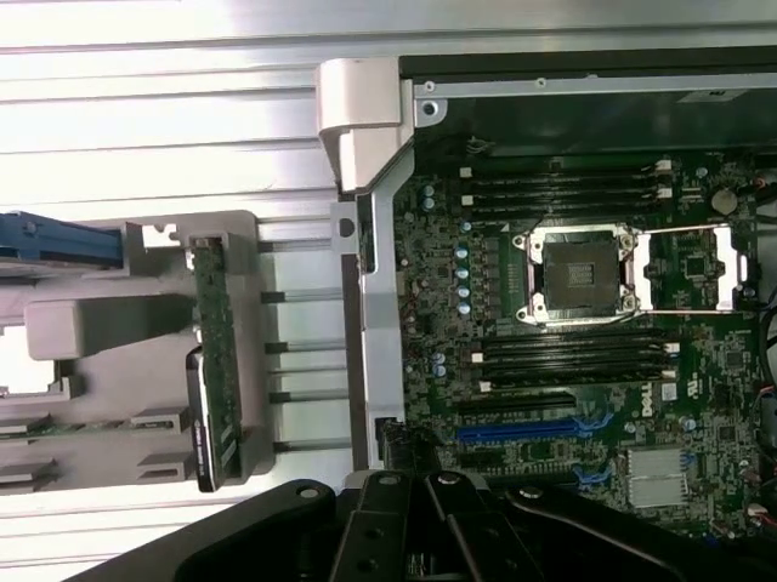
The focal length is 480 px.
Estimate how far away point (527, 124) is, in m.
0.274
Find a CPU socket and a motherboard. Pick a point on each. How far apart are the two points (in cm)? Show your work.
CPU socket: pixel (578, 266), depth: about 36.1 cm
Motherboard: pixel (578, 309), depth: about 36.2 cm
Offset across the image: about 3.3 cm
Depth offset = 36.2 - 36.1 = 0.1 cm
Straight-line distance = sqrt(offset across the image^2 + depth offset^2) = sqrt(3.3^2 + 0.1^2) = 3.3 cm
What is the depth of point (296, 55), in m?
0.370
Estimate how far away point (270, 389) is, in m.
0.379
